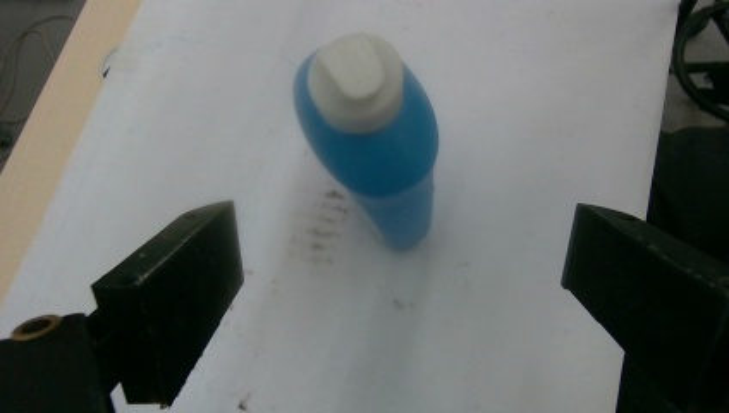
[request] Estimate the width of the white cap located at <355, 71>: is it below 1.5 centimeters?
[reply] no
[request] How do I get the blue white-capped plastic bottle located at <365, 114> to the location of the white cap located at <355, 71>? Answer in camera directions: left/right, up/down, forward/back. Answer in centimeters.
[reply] left: 0.3, up: 1.3 and back: 0.4
